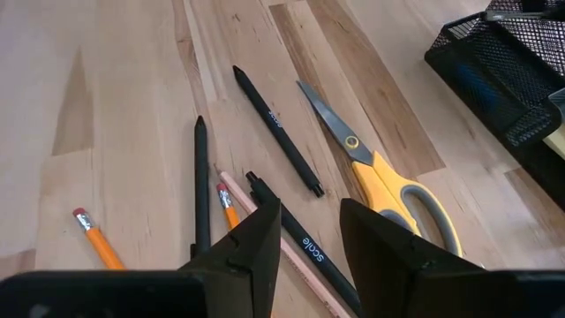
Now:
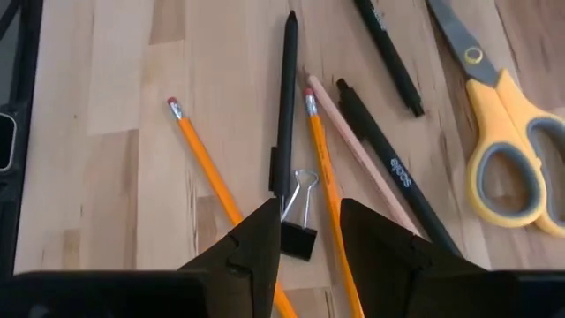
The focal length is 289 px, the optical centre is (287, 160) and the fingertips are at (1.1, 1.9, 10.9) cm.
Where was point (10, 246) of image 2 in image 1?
out of view
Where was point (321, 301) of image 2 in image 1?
out of view
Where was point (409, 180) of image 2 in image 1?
[321, 255]
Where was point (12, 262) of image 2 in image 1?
out of view
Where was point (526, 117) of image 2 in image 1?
[398, 187]
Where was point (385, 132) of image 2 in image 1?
[294, 215]
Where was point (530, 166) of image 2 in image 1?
[408, 225]
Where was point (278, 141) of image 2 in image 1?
[196, 238]
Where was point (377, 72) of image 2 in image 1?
[280, 163]
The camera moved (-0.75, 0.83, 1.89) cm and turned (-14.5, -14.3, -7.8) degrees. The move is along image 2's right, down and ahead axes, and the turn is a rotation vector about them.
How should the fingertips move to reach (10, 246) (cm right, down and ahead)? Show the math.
In image 1: out of view, so can't triangulate
Depth by eye ≈ 20.3 cm
Right of the camera ≈ -19.7 cm
Down from the camera ≈ 6.1 cm
From the fingertips = (right, down, depth) − fingertips = (-19.7, 6.1, 20.3) − (1.1, 1.9, 10.9) = (-20.8, 4.2, 9.4) cm
Is that point where the fingertips would close? no
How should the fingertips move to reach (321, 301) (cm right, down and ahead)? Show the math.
In image 1: out of view, so can't triangulate
Depth by eye ≈ 16.6 cm
Right of the camera = (x − centre x) × depth / focal length = (321 − 287) × 16.6 / 289 = 2.0 cm
Down from the camera = (y − centre y) × depth / focal length = (301 − 160) × 16.6 / 289 = 8.1 cm
From the fingertips = (right, down, depth) − fingertips = (2.0, 8.1, 16.6) − (1.1, 1.9, 10.9) = (0.9, 6.2, 5.7) cm
Is that point where the fingertips would close? no
